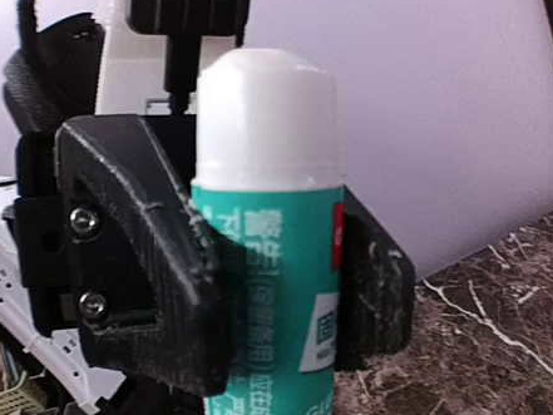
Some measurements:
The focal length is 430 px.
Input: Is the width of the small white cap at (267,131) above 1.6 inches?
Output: no
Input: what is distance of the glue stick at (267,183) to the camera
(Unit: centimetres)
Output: 5.6
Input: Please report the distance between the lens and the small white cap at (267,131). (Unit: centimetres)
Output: 5.5
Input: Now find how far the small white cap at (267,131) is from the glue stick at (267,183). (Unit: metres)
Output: 0.007
